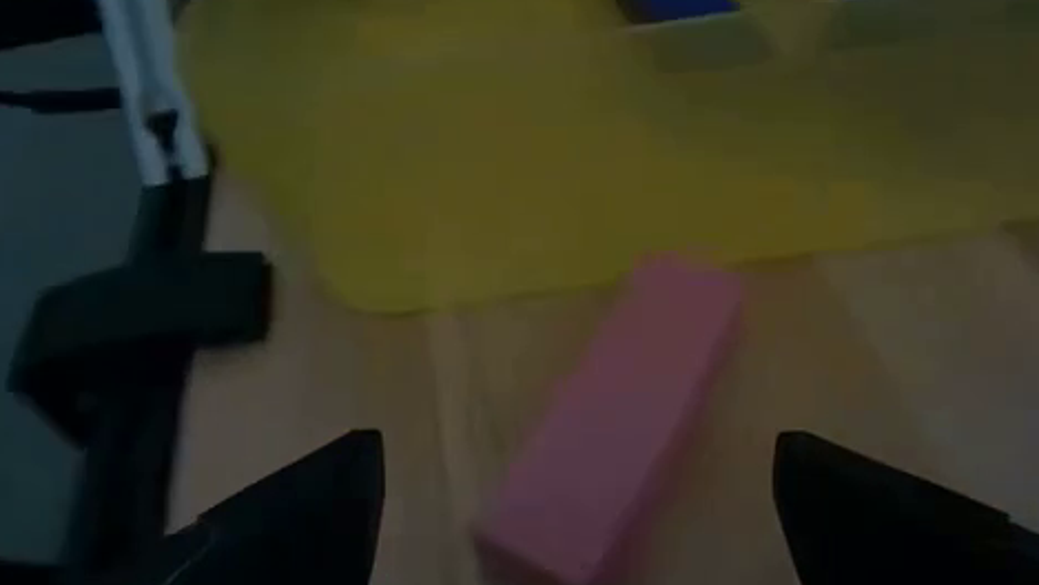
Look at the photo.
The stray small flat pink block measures 25mm across.
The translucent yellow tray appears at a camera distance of 141mm.
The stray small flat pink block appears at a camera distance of 139mm.
